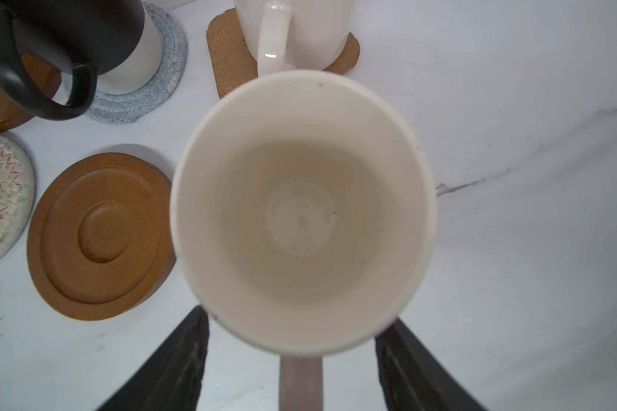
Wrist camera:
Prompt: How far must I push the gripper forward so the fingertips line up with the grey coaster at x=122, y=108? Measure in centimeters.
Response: It's 14 centimeters.

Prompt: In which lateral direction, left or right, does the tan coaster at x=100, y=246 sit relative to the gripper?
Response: Looks like left.

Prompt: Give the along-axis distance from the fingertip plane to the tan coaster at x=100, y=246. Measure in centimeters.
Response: That'd be 7 centimeters.

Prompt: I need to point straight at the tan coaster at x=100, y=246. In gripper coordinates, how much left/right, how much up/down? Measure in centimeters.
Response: The in-plane displacement from the gripper axis to the tan coaster at x=100, y=246 amounts to 14 centimeters left and 3 centimeters down.

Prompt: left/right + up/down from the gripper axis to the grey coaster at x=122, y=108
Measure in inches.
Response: The sideways and vertical offset from the gripper's axis to the grey coaster at x=122, y=108 is 5 inches left and 2 inches up.

